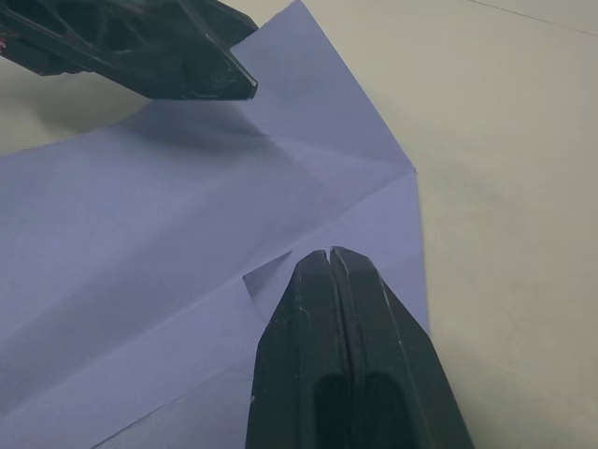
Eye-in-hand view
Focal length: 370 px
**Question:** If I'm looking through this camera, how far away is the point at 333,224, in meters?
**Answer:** 0.121 meters

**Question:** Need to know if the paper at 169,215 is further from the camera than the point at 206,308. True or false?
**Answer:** true

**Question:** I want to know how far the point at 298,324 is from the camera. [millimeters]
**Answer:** 64 millimeters

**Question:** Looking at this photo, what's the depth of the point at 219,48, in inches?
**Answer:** 3.7 inches

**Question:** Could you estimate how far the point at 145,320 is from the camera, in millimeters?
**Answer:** 94 millimeters

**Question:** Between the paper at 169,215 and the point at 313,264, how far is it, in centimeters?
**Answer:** 6.3 centimeters

